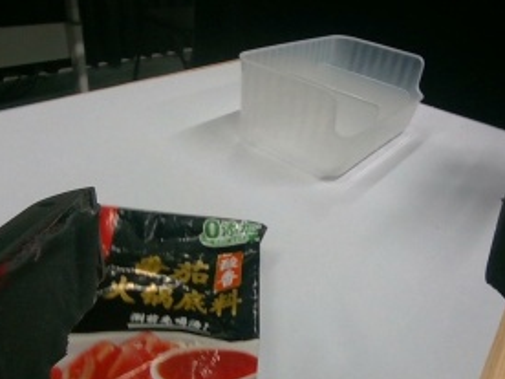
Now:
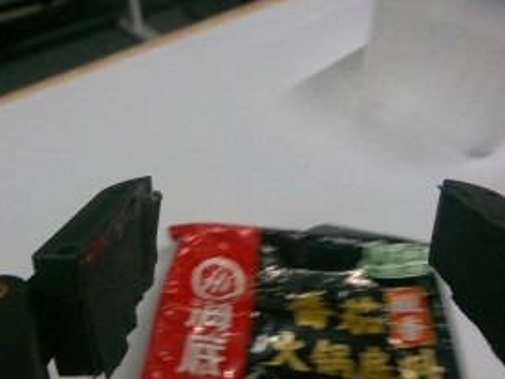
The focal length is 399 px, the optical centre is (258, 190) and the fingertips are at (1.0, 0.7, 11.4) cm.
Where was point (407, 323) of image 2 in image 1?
[225, 275]
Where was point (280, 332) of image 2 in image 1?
[119, 277]
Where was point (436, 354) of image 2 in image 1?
[238, 292]
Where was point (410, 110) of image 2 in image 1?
[277, 146]
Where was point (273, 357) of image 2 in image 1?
[109, 293]
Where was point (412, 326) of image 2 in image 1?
[228, 277]
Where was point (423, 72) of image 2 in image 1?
[280, 114]
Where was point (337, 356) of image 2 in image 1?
[162, 293]
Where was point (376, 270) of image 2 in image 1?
[210, 240]
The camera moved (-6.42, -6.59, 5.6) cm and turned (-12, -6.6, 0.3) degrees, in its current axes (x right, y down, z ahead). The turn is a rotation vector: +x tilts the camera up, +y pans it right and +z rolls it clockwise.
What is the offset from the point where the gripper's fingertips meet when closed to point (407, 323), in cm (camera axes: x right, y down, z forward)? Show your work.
Match in image 1: (225, 275)
Lens distortion: small
With the camera's turn undone = (225, 275) rotated by (12, 6.6, -0.3) degrees = (272, 190)
Disparity in x = 272 - 407 = -135 px
Pixels from centre = 272 - 258 = 14 px
Depth = (focal length * move right - pixels from centre * move ahead) / disparity = (399 * (-6.42) - 14 * 5.6) / (-135) = (-2561.58 - 78.4) / (-135) = -2639.98 / (-135) = 19.6 cm
Right of the camera = (x - centre x) * depth / focal length = (407 - 258) * 19.6 / 399 = 7.3 cm
Down from the camera = (y - centre y) * depth / focal length = (323 - 190) * 19.6 / 399 = 6.5 cm
From the fingertips = (right, down, depth) - fingertips = (7.3, 6.5, 19.6) - (1.0, 0.7, 11.4) = (6.3, 5.8, 8.2) cm
If I closed now, would that point be between the fingertips? no
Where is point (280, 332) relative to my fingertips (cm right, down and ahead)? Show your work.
Match in image 1: (119, 277)
Lens distortion: small
With the camera's turn undone = (119, 277) rotated by (12, 6.6, -0.3) degrees = (172, 191)
Disparity in y = 191 - 332 = -141 px
Pixels from centre = 191 - 190 = 1 px
Depth = (focal length * move down - pixels from centre * move ahead) / disparity = (399 * (-6.59) - 1 * 5.6) / (-141) = (-2629.41 - 5.6) / (-141) = -2635.01 / (-141) = 18.7 cm
Right of the camera = (x - centre x) * depth / focal length = (280 - 258) * 18.7 / 399 = 1.0 cm
Down from the camera = (y - centre y) * depth / focal length = (332 - 190) * 18.7 / 399 = 6.7 cm
From the fingertips = (right, down, depth) - fingertips = (1.0, 6.7, 18.7) - (1.0, 0.7, 11.4) = (0.0, 6.0, 7.3) cm
If I closed now, would that point be between the fingertips? no
